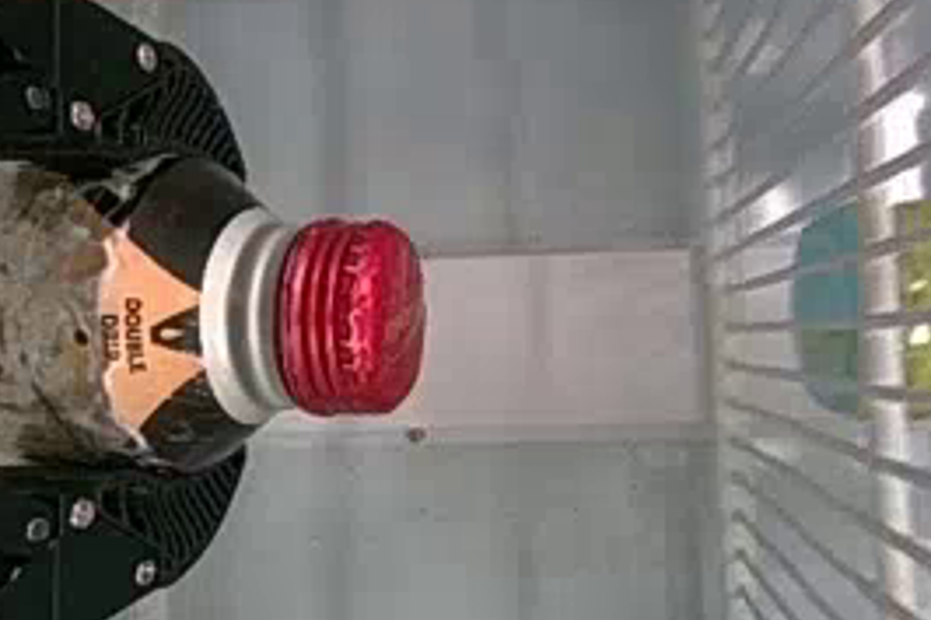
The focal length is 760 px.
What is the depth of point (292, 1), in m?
0.392
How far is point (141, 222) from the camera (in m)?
0.142
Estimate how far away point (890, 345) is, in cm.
18.3
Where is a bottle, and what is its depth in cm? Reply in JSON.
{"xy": [99, 320], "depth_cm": 14.0}
